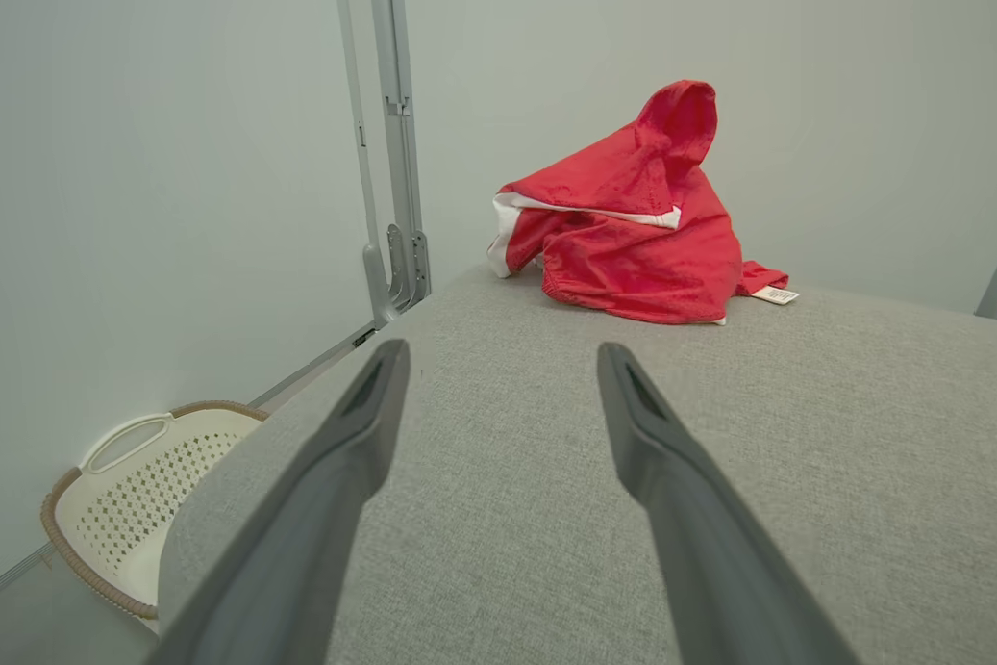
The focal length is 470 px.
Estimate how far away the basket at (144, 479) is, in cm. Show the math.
Physical size: about 24.5 cm
Edges: (90, 586), (181, 407)
Size in the image = sqrt((181 - 90)^2 + (586 - 407)^2) = 201 px
Distance from the camera = focal length * physical size / size in the image = 470 * 24.5 / 201 = 57.3 cm
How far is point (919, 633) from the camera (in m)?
0.18
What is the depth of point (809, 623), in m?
0.05
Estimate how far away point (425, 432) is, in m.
0.30
